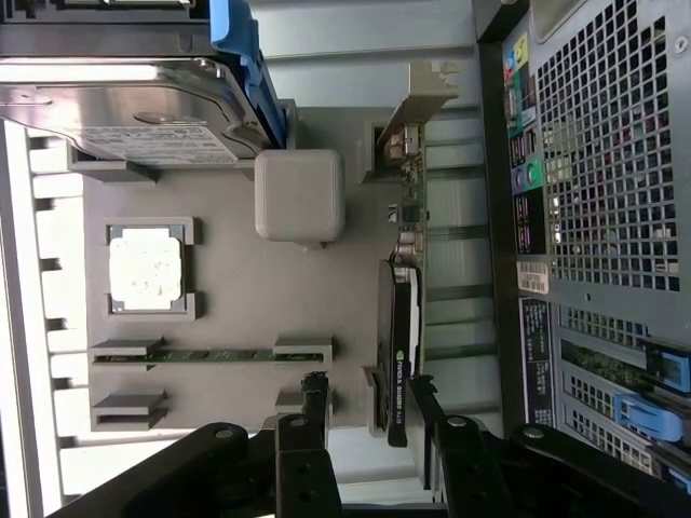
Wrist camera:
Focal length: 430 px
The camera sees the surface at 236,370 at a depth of 27.5 cm.
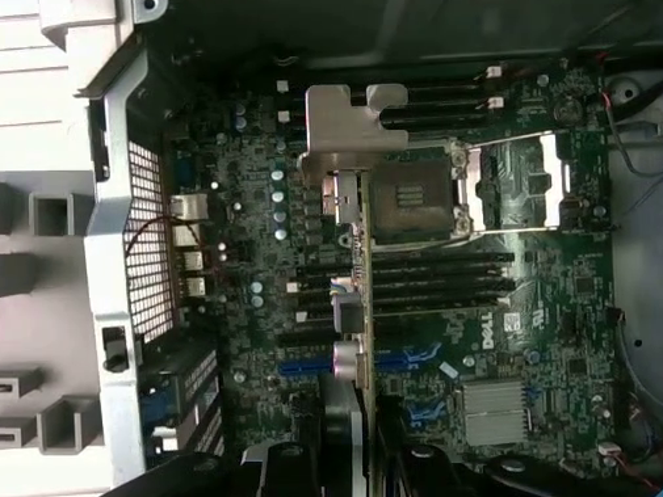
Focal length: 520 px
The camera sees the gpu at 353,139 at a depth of 13.3 cm.
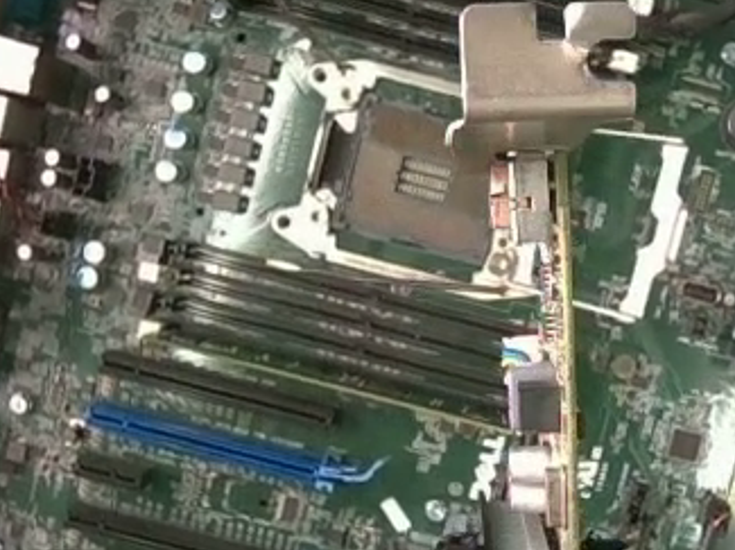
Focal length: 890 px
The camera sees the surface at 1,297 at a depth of 35.7 cm.
